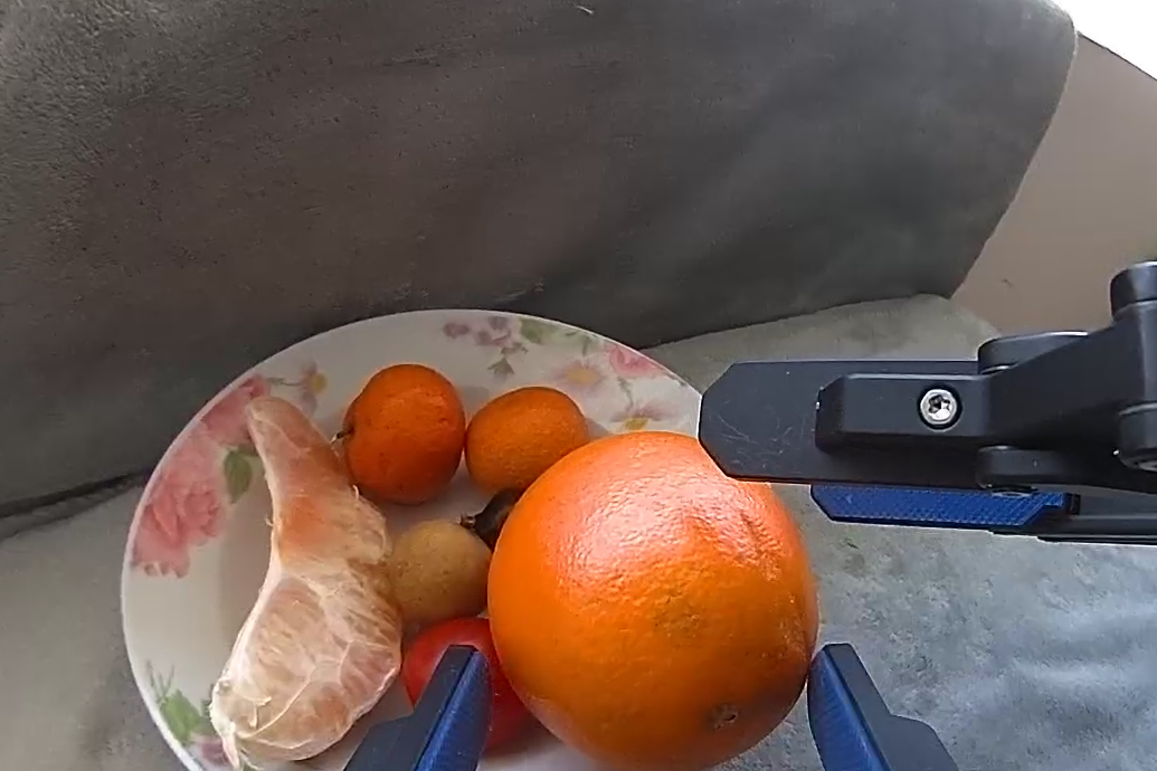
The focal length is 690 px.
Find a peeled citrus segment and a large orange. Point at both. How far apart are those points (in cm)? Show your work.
Peeled citrus segment: at (319, 648), depth ≈ 13.1 cm
Large orange: at (654, 603), depth ≈ 10.4 cm
Difference in the image plane ≈ 7.3 cm
Depth difference = 13.1 - 10.4 = 2.7 cm
Distance = sqrt(difference in the image plane^2 + depth difference^2) = sqrt(7.3^2 + 2.7^2) = 7.8 cm
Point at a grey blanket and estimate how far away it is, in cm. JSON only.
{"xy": [189, 114], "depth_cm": 12.2}
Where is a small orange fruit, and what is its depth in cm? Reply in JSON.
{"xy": [406, 421], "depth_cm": 17.9}
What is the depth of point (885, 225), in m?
0.294
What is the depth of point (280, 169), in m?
0.152
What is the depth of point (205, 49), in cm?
11.3
